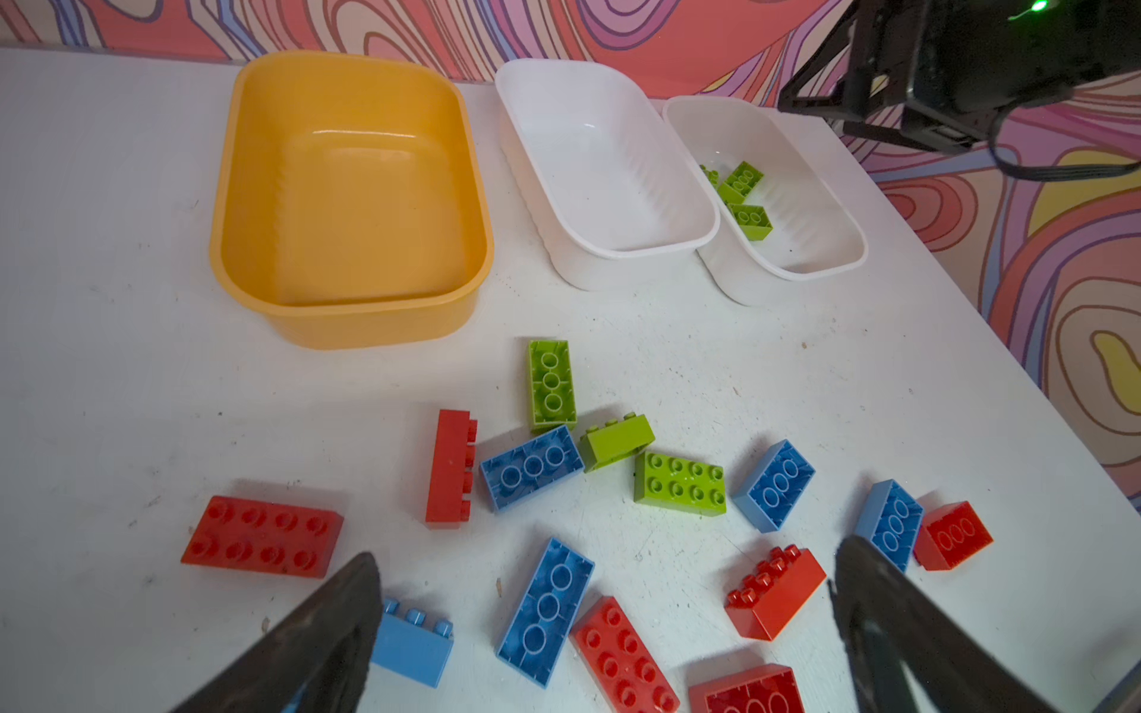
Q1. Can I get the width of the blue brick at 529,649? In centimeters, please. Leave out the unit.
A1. 3.2

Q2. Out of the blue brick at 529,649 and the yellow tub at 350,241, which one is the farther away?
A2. yellow tub

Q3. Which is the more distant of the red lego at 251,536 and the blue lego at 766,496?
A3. blue lego

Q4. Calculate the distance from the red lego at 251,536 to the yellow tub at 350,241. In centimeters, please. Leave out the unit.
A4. 21.2

